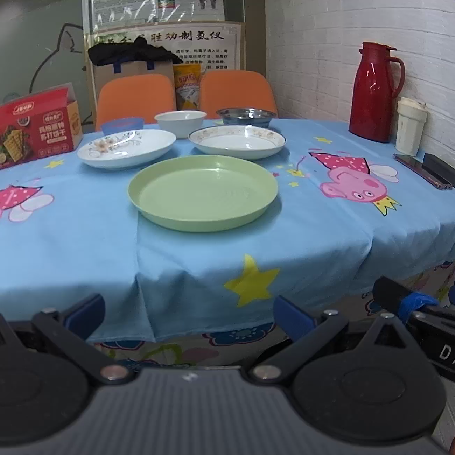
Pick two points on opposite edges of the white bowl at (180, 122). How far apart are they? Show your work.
Actual size ≈ 9.4 cm
Edge pixels: (158, 125), (203, 124)
Size in pixels = √((203 - 158)² + (125 - 124)²) = 45 px
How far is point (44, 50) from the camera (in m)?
1.13
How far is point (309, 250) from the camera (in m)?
0.23
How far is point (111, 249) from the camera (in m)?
0.24
